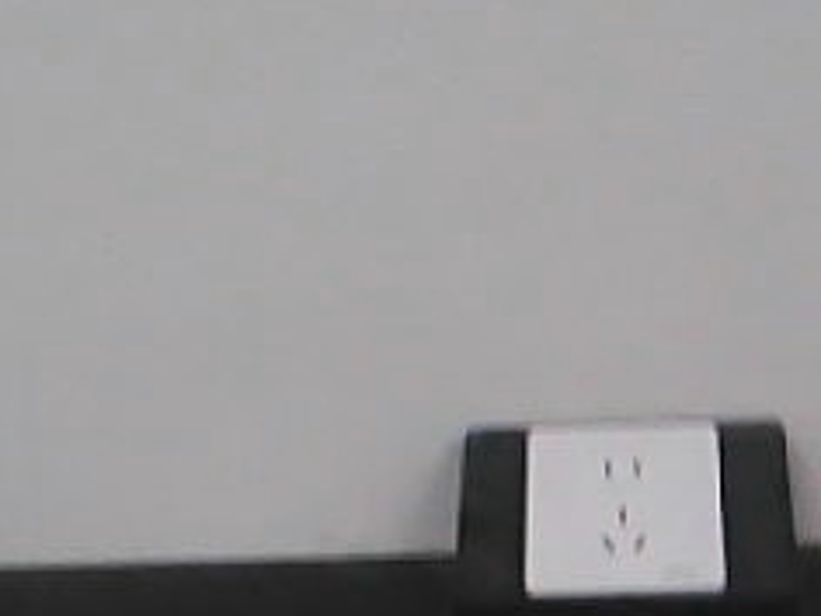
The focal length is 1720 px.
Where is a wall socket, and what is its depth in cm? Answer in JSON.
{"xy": [624, 499], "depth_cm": 75.6}
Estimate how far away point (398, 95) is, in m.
0.74
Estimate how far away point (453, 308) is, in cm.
77.6
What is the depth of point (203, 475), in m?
0.82
